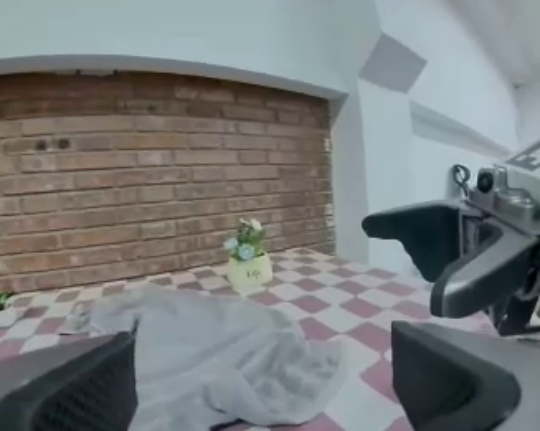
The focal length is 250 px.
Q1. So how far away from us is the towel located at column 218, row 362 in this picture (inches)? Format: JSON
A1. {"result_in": 14.0}

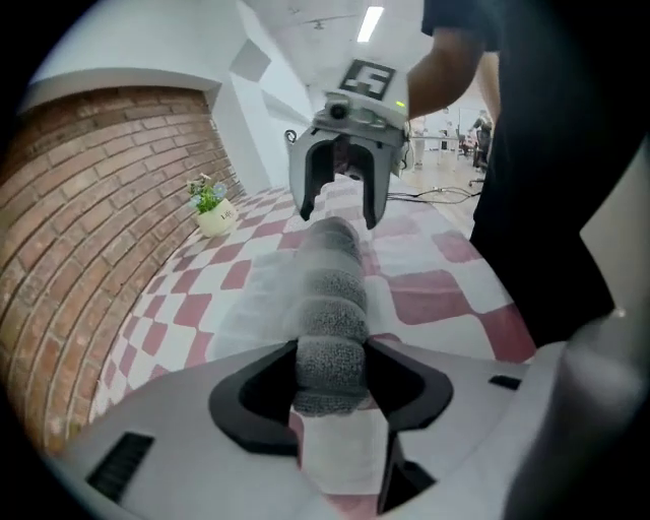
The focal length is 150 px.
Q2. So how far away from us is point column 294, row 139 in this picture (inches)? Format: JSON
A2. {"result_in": 72.3}

